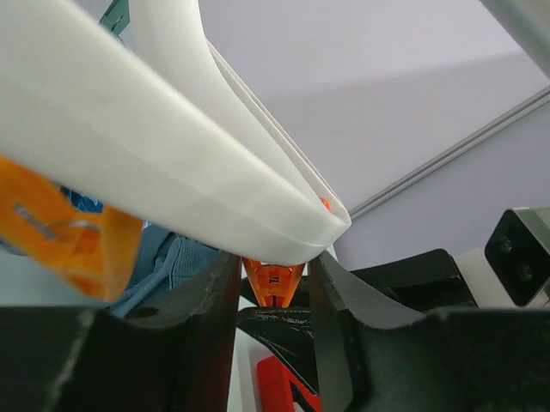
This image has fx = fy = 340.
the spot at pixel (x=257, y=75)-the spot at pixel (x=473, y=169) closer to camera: The spot at pixel (x=257, y=75)
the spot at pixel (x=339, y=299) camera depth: 3.5 in
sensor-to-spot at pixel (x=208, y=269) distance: 4.6 in
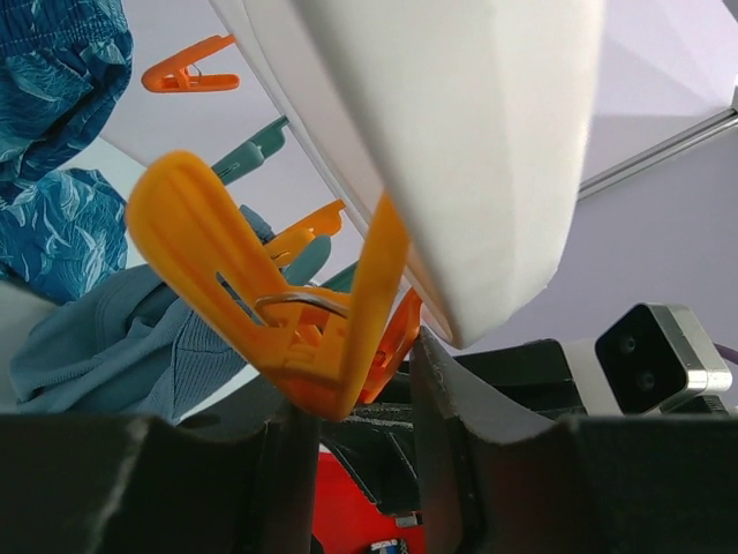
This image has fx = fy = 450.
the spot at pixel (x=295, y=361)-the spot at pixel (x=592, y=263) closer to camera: The spot at pixel (x=295, y=361)
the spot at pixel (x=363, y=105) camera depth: 2.2 in
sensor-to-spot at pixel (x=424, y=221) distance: 2.8 in
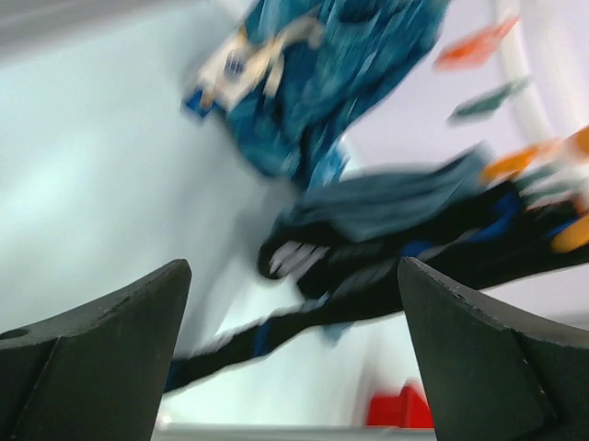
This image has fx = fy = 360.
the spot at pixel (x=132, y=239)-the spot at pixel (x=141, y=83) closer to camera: The spot at pixel (x=132, y=239)
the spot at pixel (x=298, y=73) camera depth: 16.8 in
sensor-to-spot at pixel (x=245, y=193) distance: 20.4 in
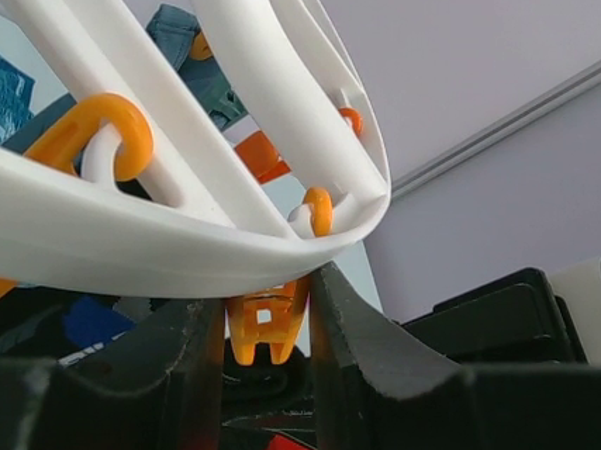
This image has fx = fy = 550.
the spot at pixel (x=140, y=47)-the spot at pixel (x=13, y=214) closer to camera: The spot at pixel (x=13, y=214)
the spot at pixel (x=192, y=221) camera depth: 3.6 in
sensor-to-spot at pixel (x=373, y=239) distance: 45.7 in
